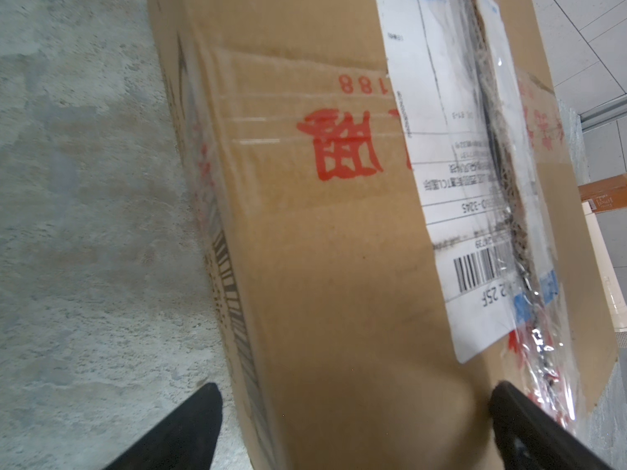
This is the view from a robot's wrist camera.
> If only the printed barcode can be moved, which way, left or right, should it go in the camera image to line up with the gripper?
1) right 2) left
2)
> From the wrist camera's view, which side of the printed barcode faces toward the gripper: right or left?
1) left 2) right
1)
